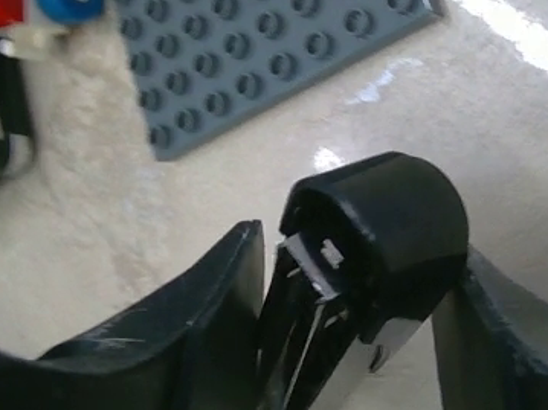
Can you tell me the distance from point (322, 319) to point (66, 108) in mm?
218

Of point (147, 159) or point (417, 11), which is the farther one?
point (147, 159)

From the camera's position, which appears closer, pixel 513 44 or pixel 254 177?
pixel 513 44

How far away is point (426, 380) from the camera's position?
0.191 metres

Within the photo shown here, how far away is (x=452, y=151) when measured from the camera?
7.09 inches

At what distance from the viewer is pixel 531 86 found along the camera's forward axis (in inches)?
6.45

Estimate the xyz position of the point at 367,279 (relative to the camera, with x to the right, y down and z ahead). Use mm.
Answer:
(17, 14, 110)

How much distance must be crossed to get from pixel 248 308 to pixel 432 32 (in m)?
0.117

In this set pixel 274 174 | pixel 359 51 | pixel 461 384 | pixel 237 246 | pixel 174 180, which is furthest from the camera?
pixel 174 180

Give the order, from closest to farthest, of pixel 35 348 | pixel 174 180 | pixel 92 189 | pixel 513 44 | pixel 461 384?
pixel 461 384 → pixel 513 44 → pixel 174 180 → pixel 92 189 → pixel 35 348

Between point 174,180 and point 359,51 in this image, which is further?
point 174,180

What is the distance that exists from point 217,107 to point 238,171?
26mm

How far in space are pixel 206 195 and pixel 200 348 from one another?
0.555 feet

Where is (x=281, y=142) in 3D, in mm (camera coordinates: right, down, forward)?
(3, -23, 220)

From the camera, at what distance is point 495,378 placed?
74 mm

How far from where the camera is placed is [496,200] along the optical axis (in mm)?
173

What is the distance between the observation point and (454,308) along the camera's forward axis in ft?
0.347

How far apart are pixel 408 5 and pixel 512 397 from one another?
136 mm

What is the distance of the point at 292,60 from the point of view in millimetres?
203

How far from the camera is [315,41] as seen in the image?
19.8 centimetres

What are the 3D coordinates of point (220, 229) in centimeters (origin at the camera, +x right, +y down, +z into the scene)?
(-2.0, 0.9, 24.1)

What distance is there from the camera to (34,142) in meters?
0.311

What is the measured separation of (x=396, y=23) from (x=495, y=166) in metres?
0.054
